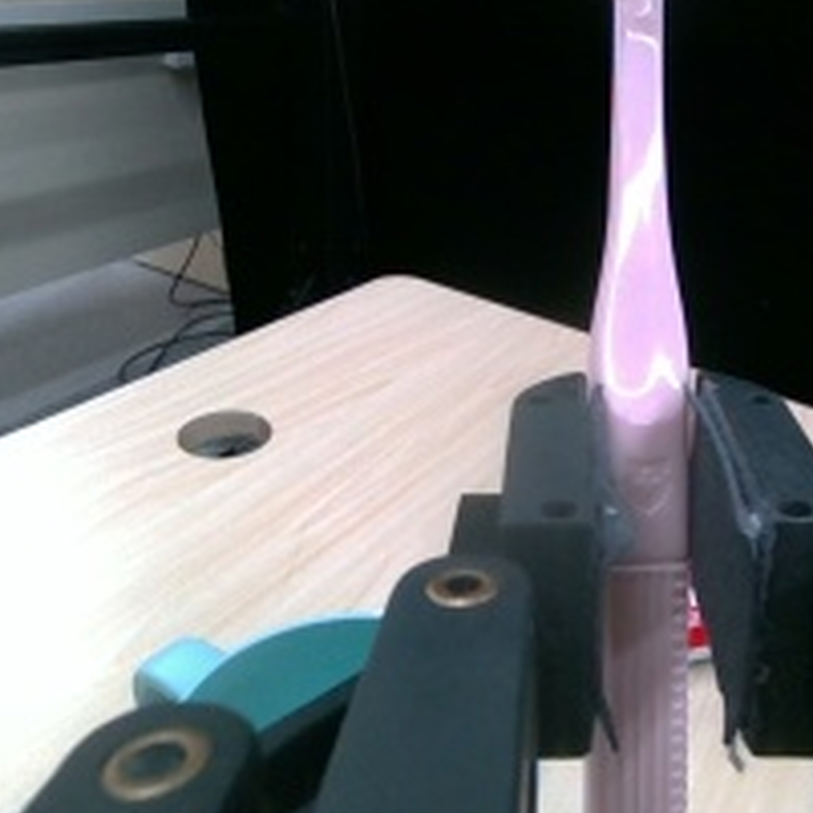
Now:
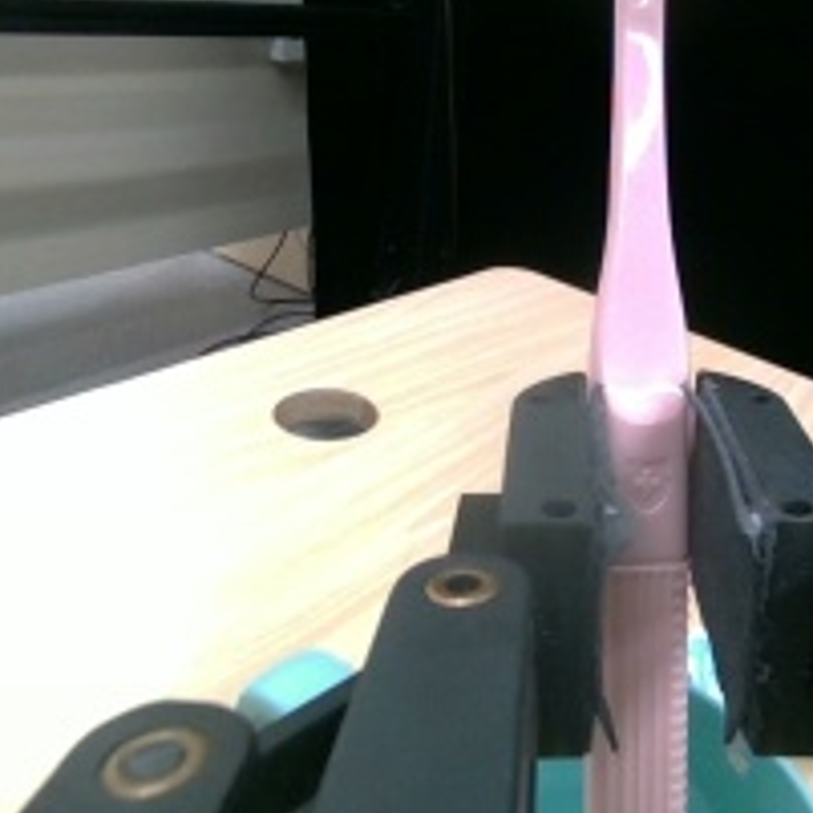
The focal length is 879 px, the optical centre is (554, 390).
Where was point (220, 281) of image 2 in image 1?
[138, 287]
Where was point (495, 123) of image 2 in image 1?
[392, 116]
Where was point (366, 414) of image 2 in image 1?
[262, 430]
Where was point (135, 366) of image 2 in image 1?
[58, 381]
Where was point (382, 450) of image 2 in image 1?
[274, 464]
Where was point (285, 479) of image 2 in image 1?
[188, 497]
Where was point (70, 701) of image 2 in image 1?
[14, 703]
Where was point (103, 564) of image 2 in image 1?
[32, 587]
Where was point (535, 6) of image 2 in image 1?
out of view
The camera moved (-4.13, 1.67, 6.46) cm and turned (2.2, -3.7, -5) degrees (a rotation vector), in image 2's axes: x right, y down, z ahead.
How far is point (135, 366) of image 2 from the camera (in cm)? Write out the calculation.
In image 1: (58, 381)
Lens distortion: small
Corrected for the turn = (58, 381) rotated by (-2.2, 3.7, 5) degrees = (132, 375)
Parallax in y = 375 − 366 = 9 px, too small to triangulate
Depth ≈ 160.1 cm
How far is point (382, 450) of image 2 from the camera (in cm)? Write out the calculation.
In image 1: (274, 464)
Lens distortion: small
Corrected for the turn = (274, 464) rotated by (-2.2, 3.7, 5) degrees = (328, 474)
Parallax in x = 328 − 382 = -54 px
Pixels from centre = 328 − 554 = -226 px
Depth = (focal length × move right − pixels from centre × move ahead) ÷ parallax = (879 × (-4.13) − (-226) × 6.46) ÷ (-54) = (-3630.27 − (-1459.96)) ÷ (-54) = -2170.31 ÷ (-54) = 40.2 cm
